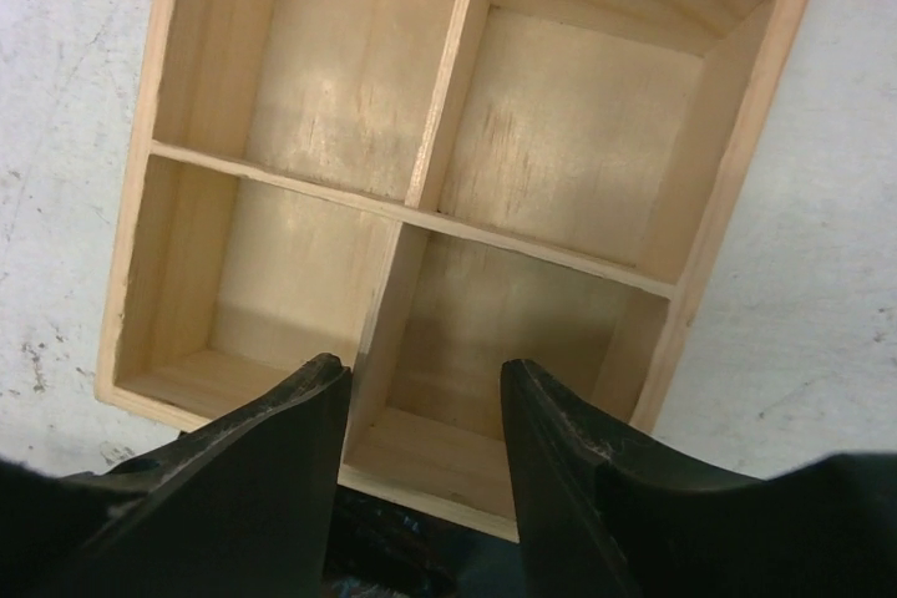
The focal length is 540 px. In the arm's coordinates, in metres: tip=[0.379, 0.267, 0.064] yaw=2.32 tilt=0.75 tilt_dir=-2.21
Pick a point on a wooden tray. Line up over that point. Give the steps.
Wooden tray: at (404, 261)
Spot straight below the gripper: (448, 329)
Offset right in the image ≈ -0.009 m
Offset up in the image ≈ 0.027 m
Image right, in the arm's axes = (cos(yaw), sin(yaw)) = (cos(2.32), sin(2.32)) = (-0.681, 0.732)
Image up, in the arm's axes = (-sin(yaw), cos(yaw)) = (-0.732, -0.681)
Move = offset right * image right + offset up * image up = -0.009 * (-0.681, 0.732) + 0.027 * (-0.732, -0.681) = (-0.014, -0.025) m
New position = tip + move = (0.379, 0.267) + (-0.014, -0.025) = (0.365, 0.242) m
Distance to move = sqrt((-0.014)^2 + (-0.025)^2) = 0.029 m
Lined up already (within 0.02 m)? 0.029 >= 0.02, so no
